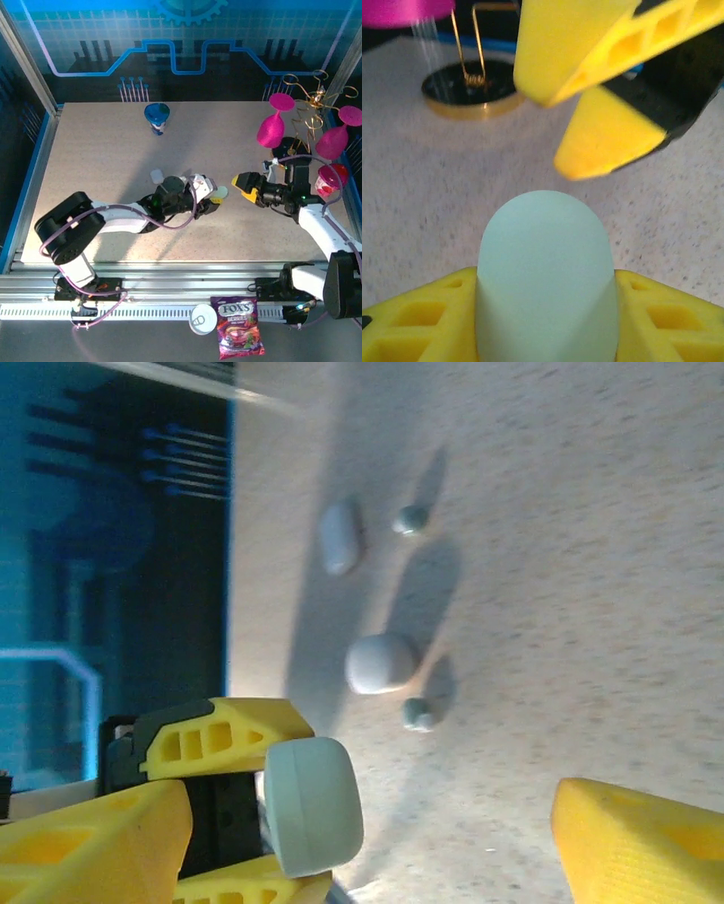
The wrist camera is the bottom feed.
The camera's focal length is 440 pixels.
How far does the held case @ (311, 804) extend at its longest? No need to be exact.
4 cm
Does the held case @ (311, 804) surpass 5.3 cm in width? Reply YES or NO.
NO
